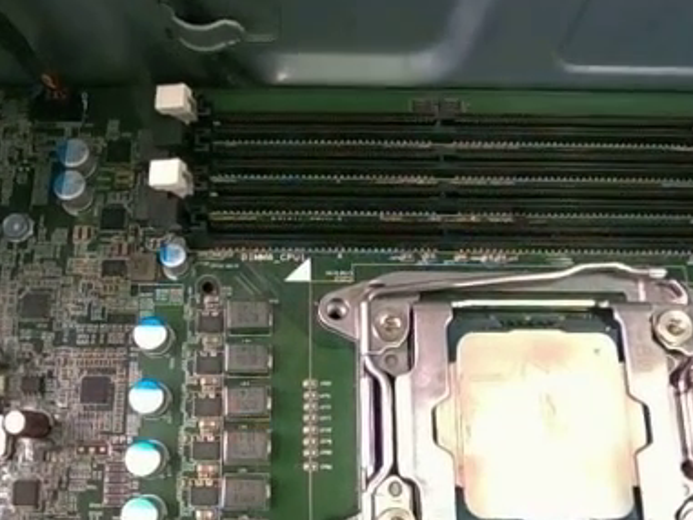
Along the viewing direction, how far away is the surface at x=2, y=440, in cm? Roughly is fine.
16 centimetres.
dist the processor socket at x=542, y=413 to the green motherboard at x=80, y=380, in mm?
109 millimetres.
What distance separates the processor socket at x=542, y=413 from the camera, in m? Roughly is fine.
0.17 metres.
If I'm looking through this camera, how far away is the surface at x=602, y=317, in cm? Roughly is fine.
18 centimetres.
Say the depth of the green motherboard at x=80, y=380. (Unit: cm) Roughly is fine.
17 centimetres.
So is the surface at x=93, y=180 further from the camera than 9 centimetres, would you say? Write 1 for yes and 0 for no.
1
